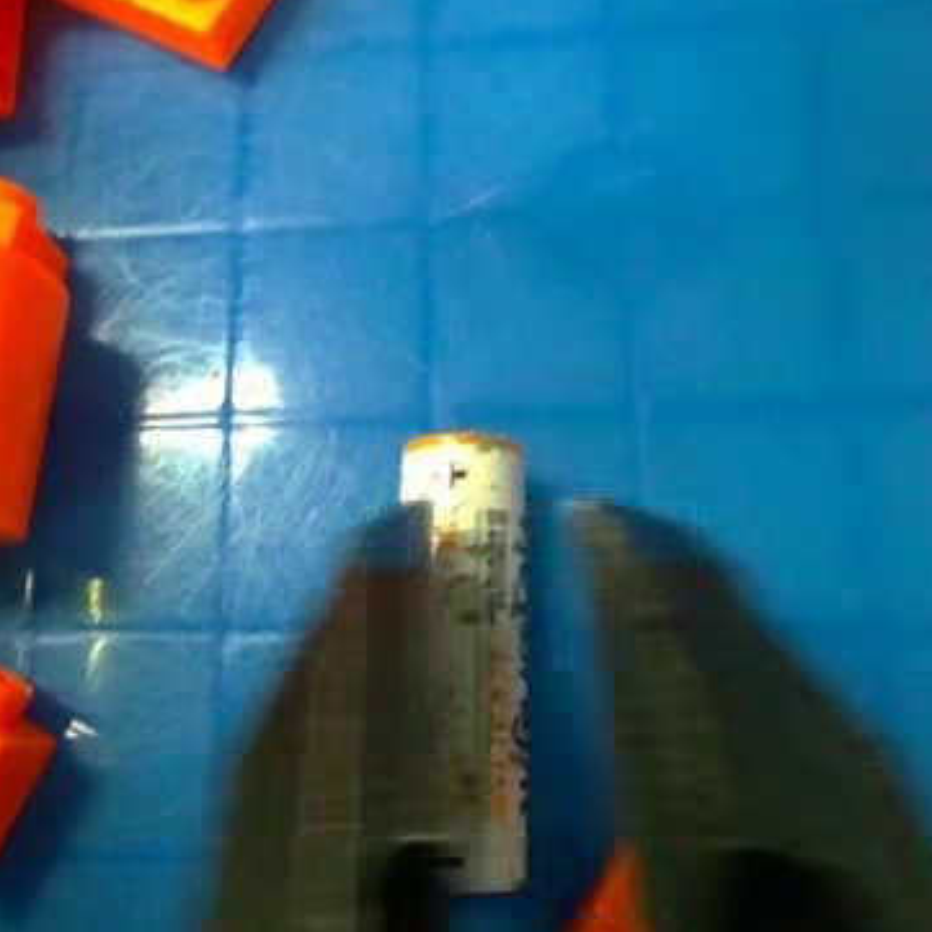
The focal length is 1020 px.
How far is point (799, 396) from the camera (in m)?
0.122
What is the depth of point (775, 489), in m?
0.120
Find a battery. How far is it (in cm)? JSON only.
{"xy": [476, 654], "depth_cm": 10.2}
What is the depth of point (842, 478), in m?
0.119
